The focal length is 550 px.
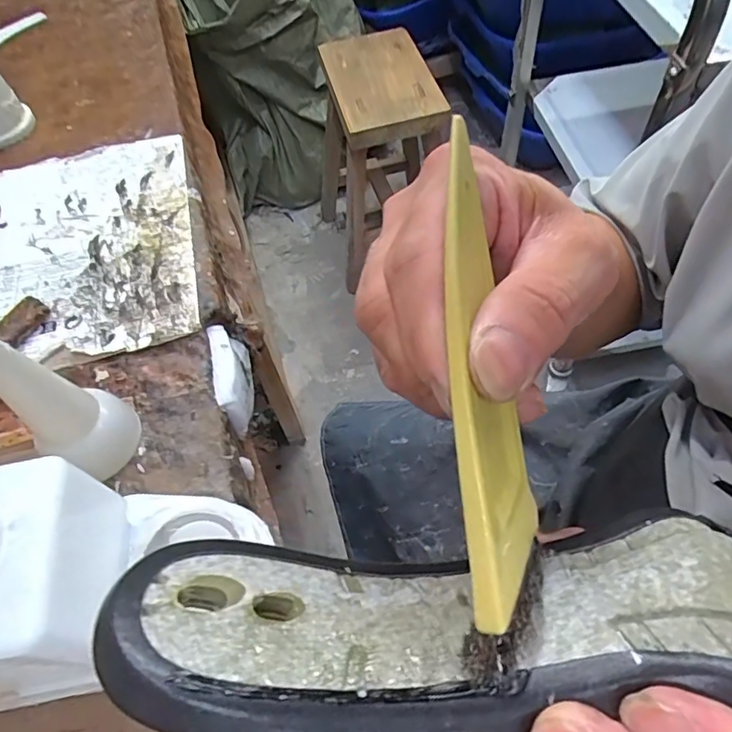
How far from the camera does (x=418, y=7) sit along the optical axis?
148.4 cm

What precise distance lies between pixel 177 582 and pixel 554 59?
43.96 inches

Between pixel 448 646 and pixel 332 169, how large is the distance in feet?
4.514

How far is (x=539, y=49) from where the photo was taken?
3.146ft

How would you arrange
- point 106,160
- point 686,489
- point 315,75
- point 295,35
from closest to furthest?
point 686,489 < point 106,160 < point 295,35 < point 315,75

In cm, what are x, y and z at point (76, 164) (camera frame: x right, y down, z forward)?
(-32.0, -22.4, 61.2)

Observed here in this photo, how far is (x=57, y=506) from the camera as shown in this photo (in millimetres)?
284

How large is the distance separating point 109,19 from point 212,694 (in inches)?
38.32

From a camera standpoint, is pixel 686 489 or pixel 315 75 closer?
pixel 686 489

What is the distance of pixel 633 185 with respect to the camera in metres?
0.332

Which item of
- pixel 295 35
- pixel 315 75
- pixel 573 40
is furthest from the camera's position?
pixel 315 75

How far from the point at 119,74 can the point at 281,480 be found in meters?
0.749

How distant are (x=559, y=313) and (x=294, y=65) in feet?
4.499

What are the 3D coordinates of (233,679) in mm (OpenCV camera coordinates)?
(-28, 66, 116)

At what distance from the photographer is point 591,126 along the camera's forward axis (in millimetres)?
981

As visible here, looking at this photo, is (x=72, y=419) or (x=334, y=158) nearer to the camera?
(x=72, y=419)

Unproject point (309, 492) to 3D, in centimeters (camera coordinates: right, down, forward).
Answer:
(-11.5, 25.6, 111.4)

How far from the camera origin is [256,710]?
0.112 m

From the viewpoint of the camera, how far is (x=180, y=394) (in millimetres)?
449

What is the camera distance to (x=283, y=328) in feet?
4.368

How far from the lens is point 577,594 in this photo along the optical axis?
14.3 centimetres

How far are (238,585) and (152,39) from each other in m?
0.857
